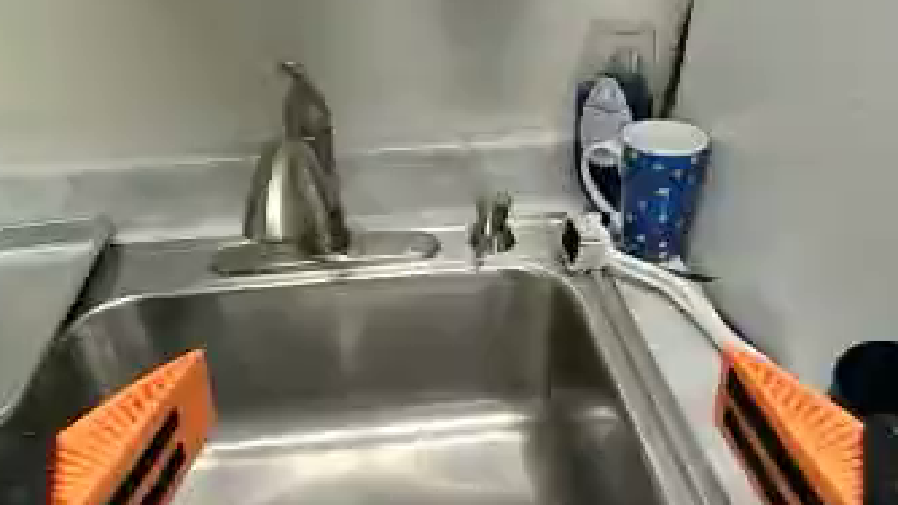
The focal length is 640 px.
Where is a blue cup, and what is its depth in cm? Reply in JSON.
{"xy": [657, 157], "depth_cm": 63.8}
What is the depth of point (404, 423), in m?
0.763
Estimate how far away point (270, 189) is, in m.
0.481
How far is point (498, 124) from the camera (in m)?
0.796
